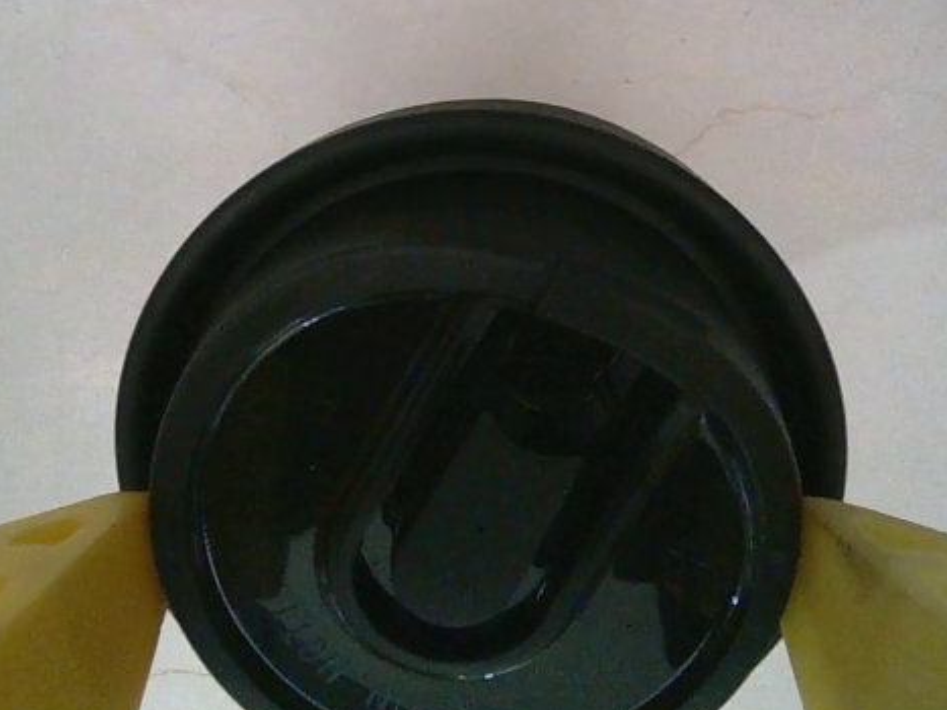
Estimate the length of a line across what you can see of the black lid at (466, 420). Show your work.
Actual size ≈ 8.7 cm
Opposite edges: (118, 420), (842, 420)
Size in pixels = 842 - 118 = 724 px
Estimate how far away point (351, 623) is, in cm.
8.5
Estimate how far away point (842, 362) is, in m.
0.205
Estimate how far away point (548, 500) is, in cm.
7.9
